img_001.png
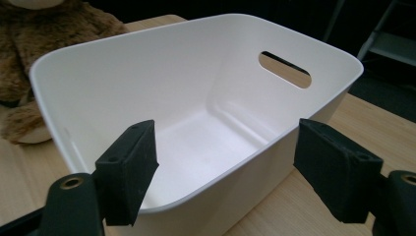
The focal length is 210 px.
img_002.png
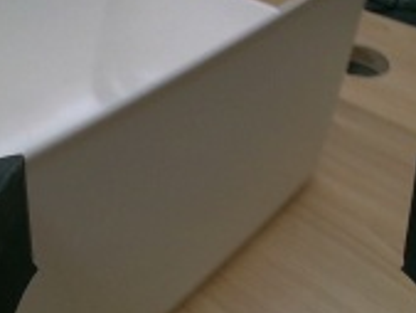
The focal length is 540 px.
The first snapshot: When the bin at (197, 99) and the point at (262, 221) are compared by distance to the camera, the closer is the point at (262, 221).
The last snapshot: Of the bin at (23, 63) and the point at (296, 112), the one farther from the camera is the bin at (23, 63).
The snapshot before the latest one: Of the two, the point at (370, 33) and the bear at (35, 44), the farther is the point at (370, 33).
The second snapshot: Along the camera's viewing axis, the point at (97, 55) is 36 centimeters out.
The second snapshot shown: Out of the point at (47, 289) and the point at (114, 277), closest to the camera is the point at (47, 289).
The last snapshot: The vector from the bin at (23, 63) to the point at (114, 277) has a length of 18 centimeters.
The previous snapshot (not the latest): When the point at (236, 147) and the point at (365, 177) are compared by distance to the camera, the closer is the point at (365, 177).
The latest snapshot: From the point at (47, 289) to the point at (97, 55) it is 23 centimeters.
